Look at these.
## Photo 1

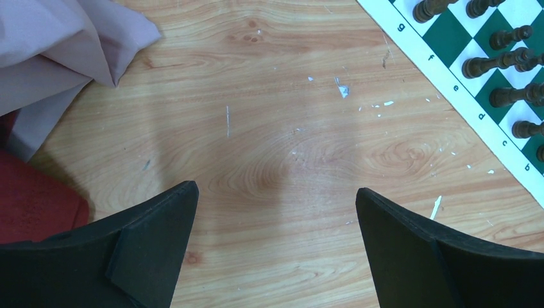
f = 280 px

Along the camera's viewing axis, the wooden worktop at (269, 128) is 0.21 m out.
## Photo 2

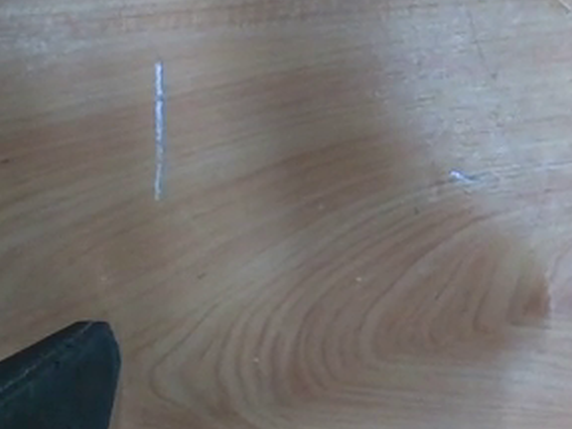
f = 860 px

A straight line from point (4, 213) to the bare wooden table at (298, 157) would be 0.05 m long.
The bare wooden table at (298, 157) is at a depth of 0.15 m.
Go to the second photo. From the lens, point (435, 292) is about 0.16 m away.
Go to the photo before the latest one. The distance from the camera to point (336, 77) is 0.22 m.
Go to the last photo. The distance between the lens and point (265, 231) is 0.15 m.
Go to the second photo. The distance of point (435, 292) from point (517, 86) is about 0.04 m.
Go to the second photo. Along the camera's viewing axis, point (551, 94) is 0.15 m out.
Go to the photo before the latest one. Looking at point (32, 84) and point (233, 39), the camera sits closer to point (32, 84).
